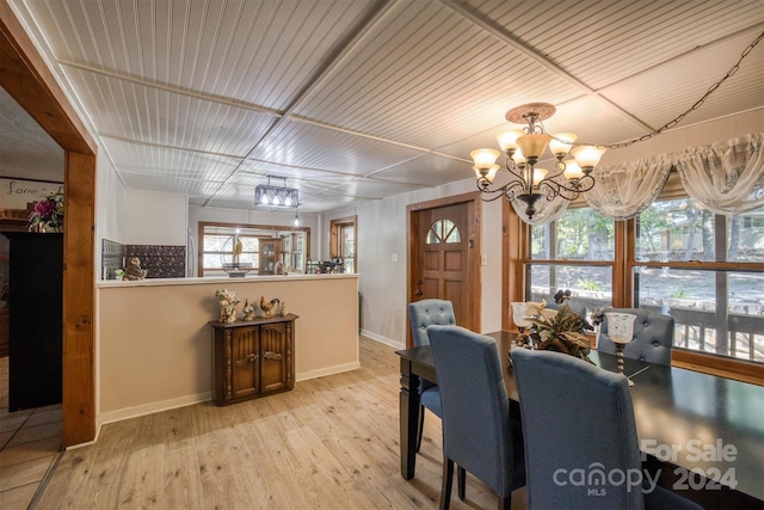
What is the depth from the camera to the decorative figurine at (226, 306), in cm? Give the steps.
Edge pixels: (225, 288), (231, 323)
Physical size parallel to the image plane ≈ 31.9 cm
Size in pixels = √((231 - 225)² + (323 - 288)²) = 36 px
Focal length ≈ 340 px
Distance = focal length × physical size / size in pixels = 340 × 31.9 / 36 = 301.3 cm
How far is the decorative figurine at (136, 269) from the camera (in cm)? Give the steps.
Edge pixels: (135, 256), (135, 280)
Physical size parallel to the image plane ≈ 22.9 cm
Size in pixels = 280 - 256 = 24 px
Distance = focal length × physical size / size in pixels = 340 × 22.9 / 24 = 324.4 cm
